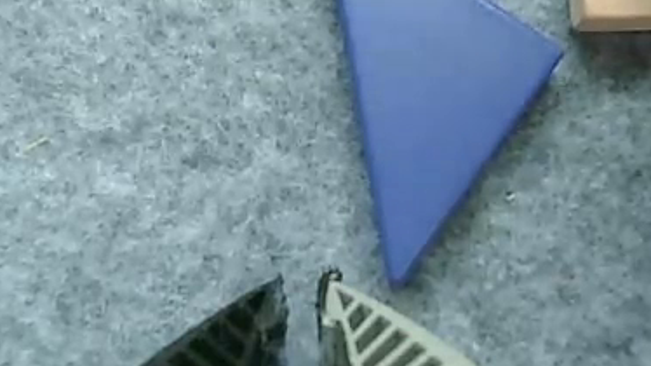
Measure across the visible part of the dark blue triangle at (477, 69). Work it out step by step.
Actual size ~ 3.3 cm
Endpoints: (354, 91), (562, 54)
Size in the image = sqrt((562 - 354)**2 + (91 - 54)**2) = 211 px
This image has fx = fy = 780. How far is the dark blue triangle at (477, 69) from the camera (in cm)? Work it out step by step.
Depth = focal length * actual size / size in the image = 780 * 3.3 / 211 = 12.2 cm
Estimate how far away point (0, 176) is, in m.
0.14
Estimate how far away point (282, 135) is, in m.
0.14
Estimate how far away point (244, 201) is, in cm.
13.5
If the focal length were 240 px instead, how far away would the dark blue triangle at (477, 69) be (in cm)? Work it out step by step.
Depth = focal length * actual size / size in the image = 240 * 3.3 / 211 = 3.8 cm
